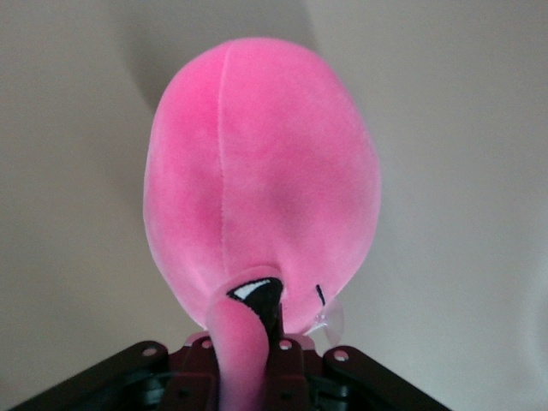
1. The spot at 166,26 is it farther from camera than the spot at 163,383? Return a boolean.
true
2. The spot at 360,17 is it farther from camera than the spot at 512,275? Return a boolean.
false
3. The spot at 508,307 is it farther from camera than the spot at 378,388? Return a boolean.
true
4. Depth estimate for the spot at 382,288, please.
~15.9 inches
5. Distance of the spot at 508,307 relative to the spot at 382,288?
~6.6 inches
